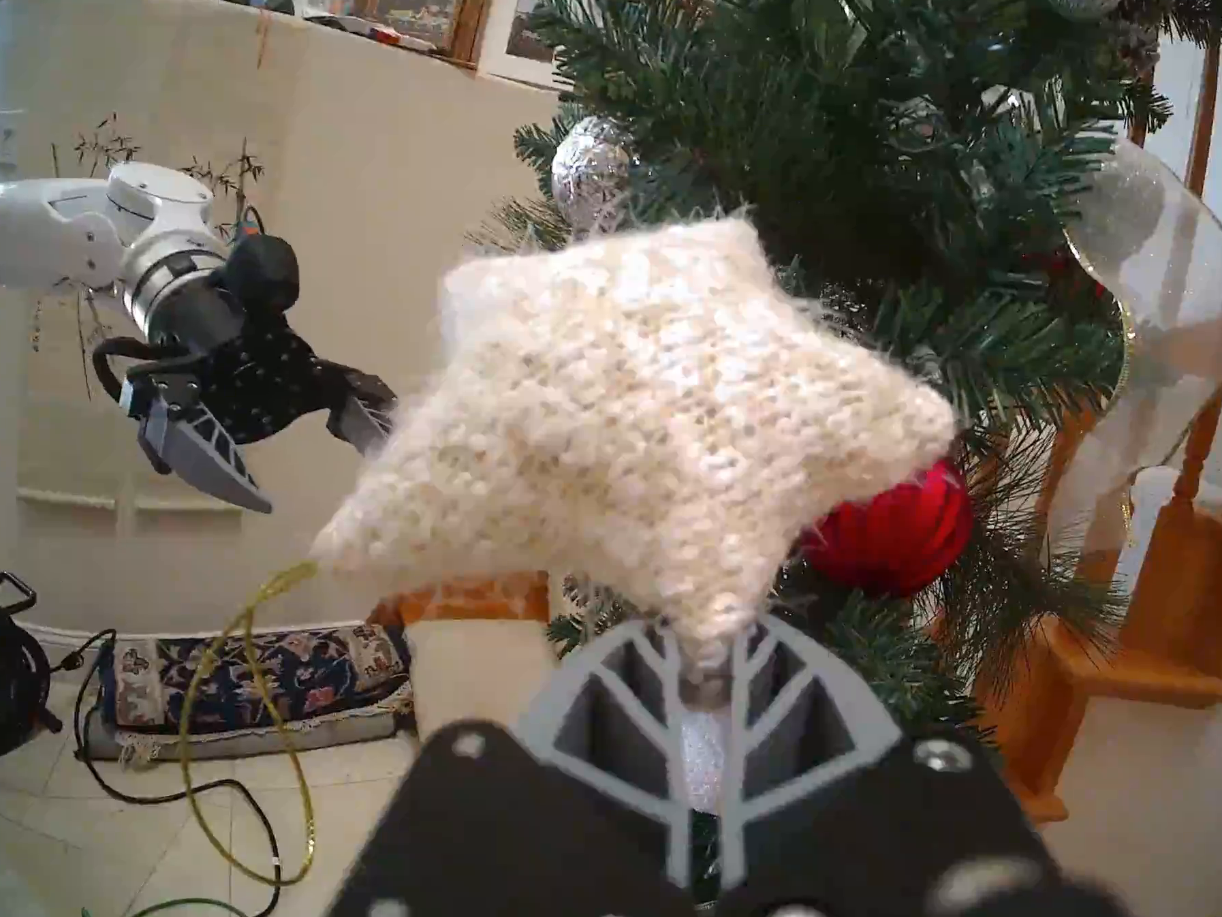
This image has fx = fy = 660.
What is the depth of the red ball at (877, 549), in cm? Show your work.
Actual span ≈ 6.6 cm
Opposite edges: (822, 574), (972, 507)
Span in pixels = √((972 - 822)² + (574 - 507)²) = 164 px
Depth = focal length · actual span / span in pixels = 660 · 6.6 / 164 = 26.6 cm
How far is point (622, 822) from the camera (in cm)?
7.0
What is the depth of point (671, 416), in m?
0.116
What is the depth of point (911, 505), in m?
0.255
